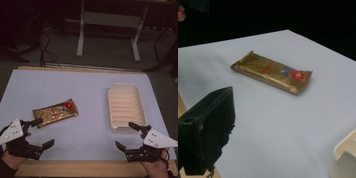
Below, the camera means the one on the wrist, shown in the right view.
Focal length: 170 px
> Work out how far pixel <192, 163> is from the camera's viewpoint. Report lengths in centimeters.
Its depth is about 7.0 cm.
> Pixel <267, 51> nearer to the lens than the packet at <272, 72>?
No.
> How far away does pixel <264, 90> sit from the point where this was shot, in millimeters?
393 mm or so.
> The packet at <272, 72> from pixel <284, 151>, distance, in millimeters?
About 206 mm apart.
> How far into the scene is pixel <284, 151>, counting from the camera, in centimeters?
Roughly 26.6 cm from the viewpoint.
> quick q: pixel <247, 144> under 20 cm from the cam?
No.
